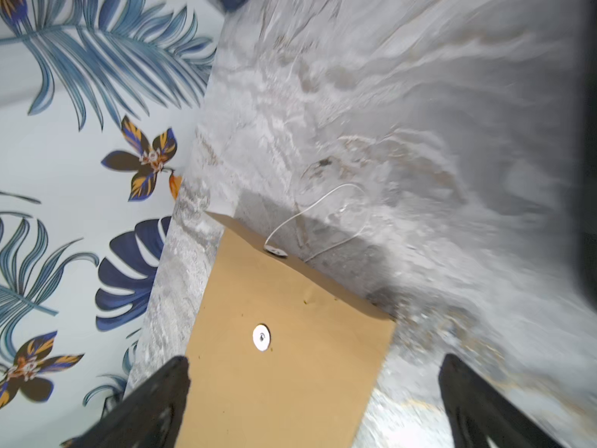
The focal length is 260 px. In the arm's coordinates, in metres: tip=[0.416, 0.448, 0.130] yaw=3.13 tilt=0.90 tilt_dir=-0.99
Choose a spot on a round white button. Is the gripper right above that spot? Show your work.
Round white button: pixel (262, 338)
Spot straight below the gripper: (411, 333)
Gap right in the picture ≈ -0.156 m
Gap up in the picture ≈ -0.017 m
Picture right, in the arm's axes = (cos(yaw), sin(yaw)) = (cos(3.13), sin(3.13)) = (-1.000, 0.012)
Picture up, in the arm's axes = (-sin(yaw), cos(yaw)) = (-0.012, -1.000)
Move = gap right · picture right + gap up · picture up = -0.156 · (-1.000, 0.012) + (-0.017) · (-0.012, -1.000) = (0.156, 0.015) m
Goal = tip + move = (0.416, 0.448) + (0.156, 0.015) = (0.572, 0.463) m
Distance to move = √(0.156² + 0.015²) = 0.157 m
Lined up (within 0.02 m)? 0.157 ≥ 0.02, so no
